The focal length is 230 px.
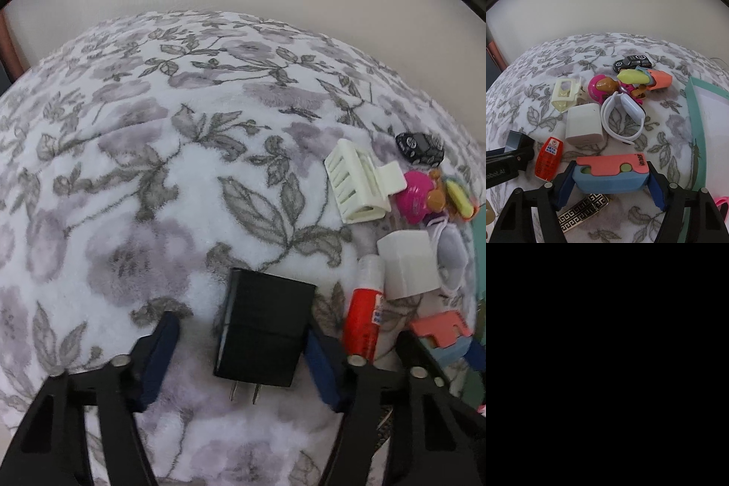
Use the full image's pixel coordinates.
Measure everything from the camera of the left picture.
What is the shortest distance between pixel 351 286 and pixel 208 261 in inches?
3.55

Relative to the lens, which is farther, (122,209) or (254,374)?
(122,209)

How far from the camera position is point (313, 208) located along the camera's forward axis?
146 millimetres

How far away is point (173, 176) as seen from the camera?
143 mm

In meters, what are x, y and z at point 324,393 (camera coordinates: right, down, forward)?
(0.032, 0.058, 0.071)

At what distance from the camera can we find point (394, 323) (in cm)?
12.7

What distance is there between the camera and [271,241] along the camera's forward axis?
0.136 metres

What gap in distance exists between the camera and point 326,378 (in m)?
0.073

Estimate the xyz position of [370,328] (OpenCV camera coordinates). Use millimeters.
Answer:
(70, 45, 105)

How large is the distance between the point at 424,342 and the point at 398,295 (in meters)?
0.038

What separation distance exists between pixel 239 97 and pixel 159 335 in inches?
7.47

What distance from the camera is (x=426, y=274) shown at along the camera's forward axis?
0.373 ft

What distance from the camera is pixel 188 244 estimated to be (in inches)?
5.13

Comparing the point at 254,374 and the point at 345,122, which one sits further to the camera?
the point at 345,122

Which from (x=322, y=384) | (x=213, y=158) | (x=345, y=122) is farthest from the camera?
(x=345, y=122)

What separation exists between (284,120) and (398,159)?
0.116 metres

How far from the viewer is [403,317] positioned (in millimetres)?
129
